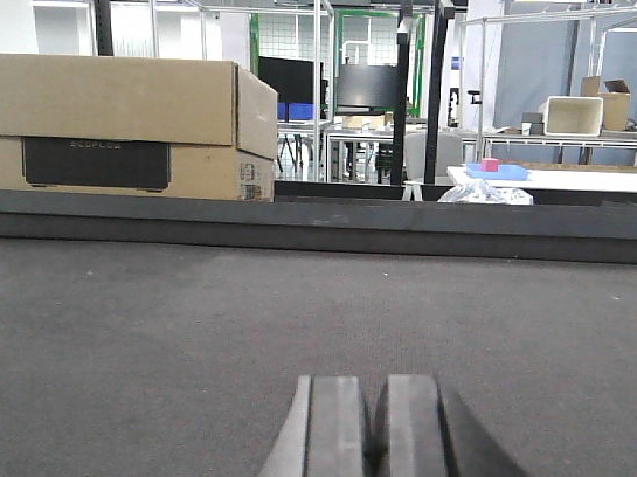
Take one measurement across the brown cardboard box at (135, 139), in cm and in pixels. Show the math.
Real size: about 21.6 cm
Opposite edges: (133, 193), (138, 59)
Size in pixels = sqrt((138 - 133)^2 + (193 - 59)^2) = 134 px
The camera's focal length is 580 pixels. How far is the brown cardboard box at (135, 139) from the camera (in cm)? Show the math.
Distance = focal length * real size / size in pixels = 580 * 21.6 / 134 = 93.5 cm
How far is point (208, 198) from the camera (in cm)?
98.0
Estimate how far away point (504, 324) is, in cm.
66.6
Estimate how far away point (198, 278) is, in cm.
79.6
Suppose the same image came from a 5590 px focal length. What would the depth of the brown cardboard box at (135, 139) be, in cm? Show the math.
Distance = focal length * real size / size in pixels = 5590 * 21.6 / 134 = 901.1 cm
